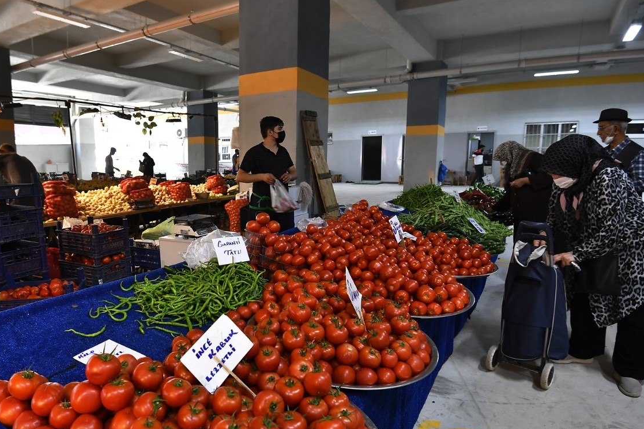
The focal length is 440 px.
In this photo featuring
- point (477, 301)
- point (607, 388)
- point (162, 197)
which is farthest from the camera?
point (162, 197)

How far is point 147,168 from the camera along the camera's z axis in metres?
13.3

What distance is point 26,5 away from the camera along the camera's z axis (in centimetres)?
962

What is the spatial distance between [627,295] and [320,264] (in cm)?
220

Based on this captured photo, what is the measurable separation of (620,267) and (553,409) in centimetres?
110

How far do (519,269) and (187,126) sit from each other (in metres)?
18.1

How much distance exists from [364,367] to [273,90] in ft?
17.4

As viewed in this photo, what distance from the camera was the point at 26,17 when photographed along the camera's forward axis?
32.0 ft

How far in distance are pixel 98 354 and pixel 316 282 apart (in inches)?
46.7

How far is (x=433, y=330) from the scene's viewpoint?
3054 mm

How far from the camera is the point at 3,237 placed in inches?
160

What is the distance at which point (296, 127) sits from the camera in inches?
252

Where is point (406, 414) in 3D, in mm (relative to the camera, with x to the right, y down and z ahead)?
(437, 1062, 2365)

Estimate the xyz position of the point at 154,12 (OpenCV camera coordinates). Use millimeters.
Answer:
(-4106, -4891, 10538)

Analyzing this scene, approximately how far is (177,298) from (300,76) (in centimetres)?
475

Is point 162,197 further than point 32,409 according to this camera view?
Yes

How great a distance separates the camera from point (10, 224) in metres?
4.15

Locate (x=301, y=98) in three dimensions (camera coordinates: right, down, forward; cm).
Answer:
(-32, -164, 640)

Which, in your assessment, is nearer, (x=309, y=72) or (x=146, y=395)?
(x=146, y=395)

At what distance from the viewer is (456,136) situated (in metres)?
22.5

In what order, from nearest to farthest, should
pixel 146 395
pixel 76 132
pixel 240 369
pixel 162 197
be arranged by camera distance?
1. pixel 146 395
2. pixel 240 369
3. pixel 162 197
4. pixel 76 132

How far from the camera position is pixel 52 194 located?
20.4 ft
